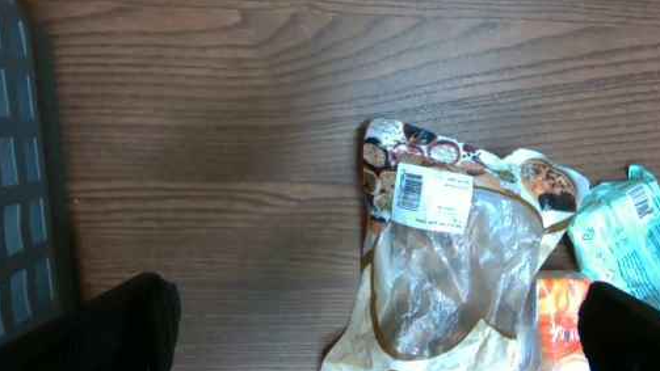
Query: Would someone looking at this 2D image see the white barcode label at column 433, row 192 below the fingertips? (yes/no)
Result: no
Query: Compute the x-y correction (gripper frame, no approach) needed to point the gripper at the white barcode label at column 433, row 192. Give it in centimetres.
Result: right: 3.7 centimetres, then down: 7.1 centimetres
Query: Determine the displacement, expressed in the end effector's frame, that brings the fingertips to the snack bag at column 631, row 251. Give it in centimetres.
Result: right: 18.9 centimetres, then down: 13.3 centimetres, then forward: 17.7 centimetres
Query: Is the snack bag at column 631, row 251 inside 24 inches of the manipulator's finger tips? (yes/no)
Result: yes
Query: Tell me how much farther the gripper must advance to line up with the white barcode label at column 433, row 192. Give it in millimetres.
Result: 160 millimetres
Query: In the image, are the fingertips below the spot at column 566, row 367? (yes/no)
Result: no
